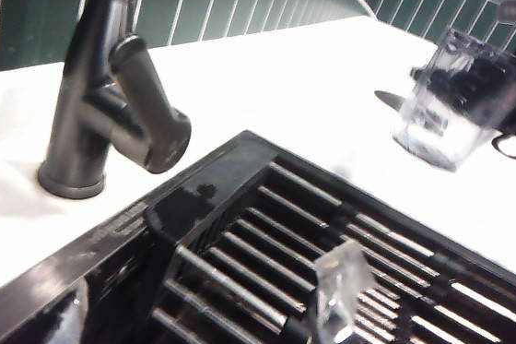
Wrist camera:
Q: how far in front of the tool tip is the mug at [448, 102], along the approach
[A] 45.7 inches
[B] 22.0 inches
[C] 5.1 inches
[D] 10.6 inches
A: D
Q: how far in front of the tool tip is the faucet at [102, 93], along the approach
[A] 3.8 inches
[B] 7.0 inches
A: B
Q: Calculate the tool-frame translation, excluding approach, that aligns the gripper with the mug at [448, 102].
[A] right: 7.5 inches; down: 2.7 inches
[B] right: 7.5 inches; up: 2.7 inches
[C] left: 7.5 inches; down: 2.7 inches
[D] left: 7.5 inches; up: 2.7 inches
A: A
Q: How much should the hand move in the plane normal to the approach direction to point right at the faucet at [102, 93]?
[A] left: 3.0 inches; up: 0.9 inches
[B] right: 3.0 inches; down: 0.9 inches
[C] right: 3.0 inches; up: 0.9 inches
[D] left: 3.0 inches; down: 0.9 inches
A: D
